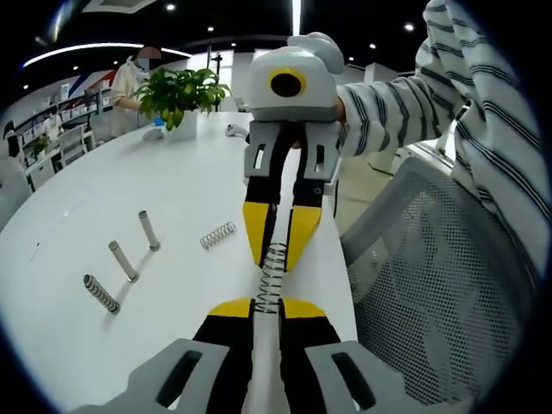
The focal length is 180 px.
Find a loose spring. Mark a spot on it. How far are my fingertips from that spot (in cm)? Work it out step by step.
Where the fingertips would meet: at (276, 300), depth ≈ 11.6 cm
Loose spring: at (217, 235), depth ≈ 23.9 cm
Forward = object depth - fingertip depth = 23.9 - 11.6 = 12.3 cm
Right of the fingertips ≈ -7.6 cm
Down from the fingertips ≈ -3.0 cm
Total distance = √(forward² + right² + down²) = √(12.3² + (-7.6)² + (-3.0)²) = 14.8 cm
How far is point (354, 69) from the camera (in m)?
3.402
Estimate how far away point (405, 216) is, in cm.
19.2
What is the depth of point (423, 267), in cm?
14.6
